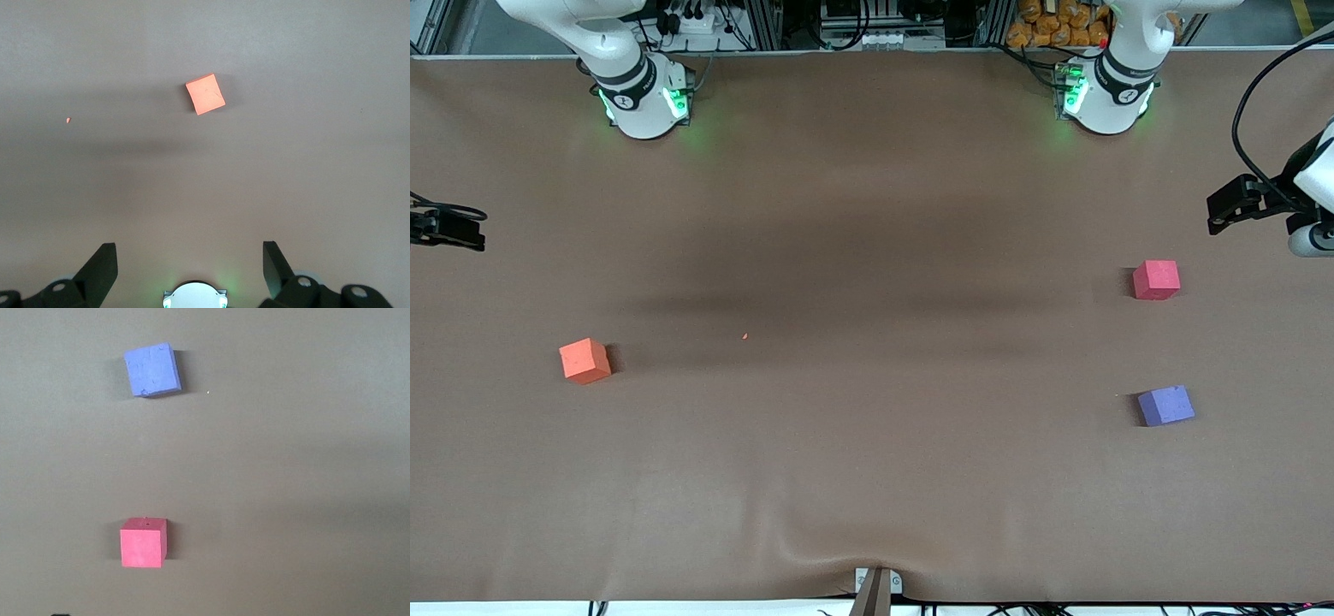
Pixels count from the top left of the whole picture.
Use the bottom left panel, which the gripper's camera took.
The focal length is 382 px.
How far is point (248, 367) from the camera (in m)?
0.56
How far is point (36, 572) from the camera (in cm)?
63.8
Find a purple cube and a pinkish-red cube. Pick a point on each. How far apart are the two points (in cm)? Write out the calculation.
Purple cube: at (152, 370), depth ≈ 50.5 cm
Pinkish-red cube: at (143, 543), depth ≈ 56.0 cm
Gap across the image ≈ 23.9 cm
Depth gap = 56.0 - 50.5 = 5.5 cm
Total distance = √(gap across the image² + depth gap²) = √(23.9² + 5.5²) = 24.5 cm
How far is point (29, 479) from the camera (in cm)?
60.3
